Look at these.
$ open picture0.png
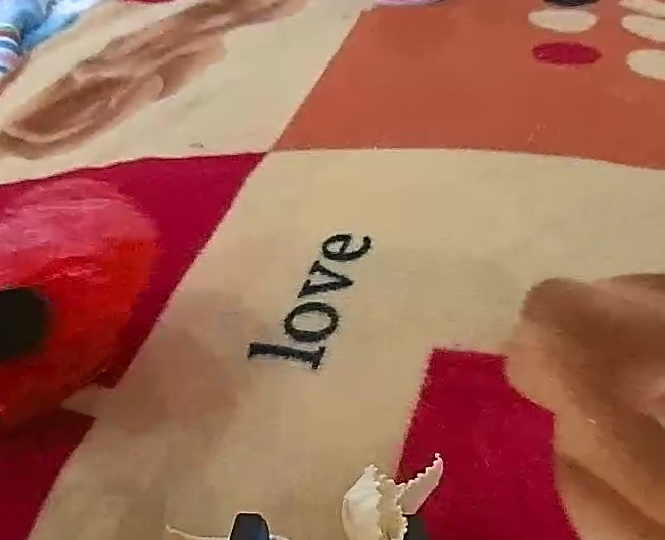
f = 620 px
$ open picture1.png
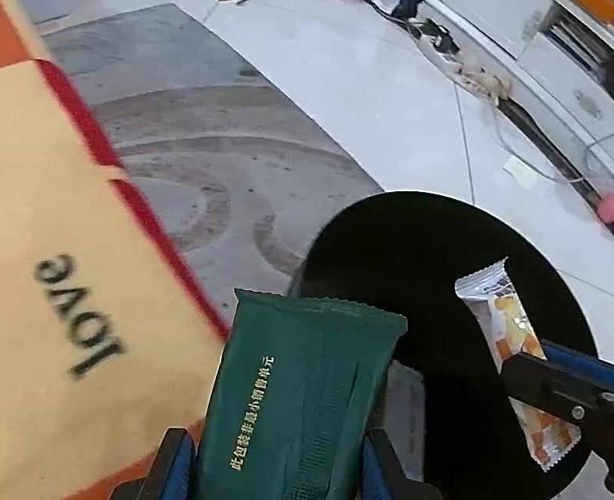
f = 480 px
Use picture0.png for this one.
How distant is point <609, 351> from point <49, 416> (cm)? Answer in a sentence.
From point <49, 416> to point <609, 351> it is 17.8 centimeters.
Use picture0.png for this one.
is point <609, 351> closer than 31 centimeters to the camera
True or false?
true
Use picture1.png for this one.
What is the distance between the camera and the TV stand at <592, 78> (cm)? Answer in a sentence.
The TV stand at <592, 78> appears at a camera distance of 123.1 centimeters.
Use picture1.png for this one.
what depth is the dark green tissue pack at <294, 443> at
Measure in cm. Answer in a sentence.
The dark green tissue pack at <294, 443> appears at a camera distance of 10.7 centimeters.
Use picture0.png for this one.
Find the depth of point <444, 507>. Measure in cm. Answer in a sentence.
From the lens, point <444, 507> is about 14.1 centimeters away.
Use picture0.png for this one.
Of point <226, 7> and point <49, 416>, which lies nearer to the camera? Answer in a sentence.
Checking point <226, 7> against point <49, 416>, the one with less depth is point <49, 416>.
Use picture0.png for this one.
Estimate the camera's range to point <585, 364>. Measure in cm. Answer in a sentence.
From the lens, point <585, 364> is about 15.9 centimeters away.
